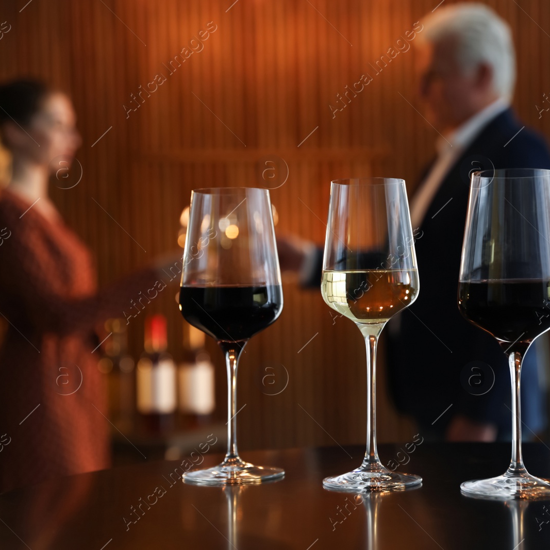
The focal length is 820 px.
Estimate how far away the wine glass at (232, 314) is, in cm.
91.9
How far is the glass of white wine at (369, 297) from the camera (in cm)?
87.2
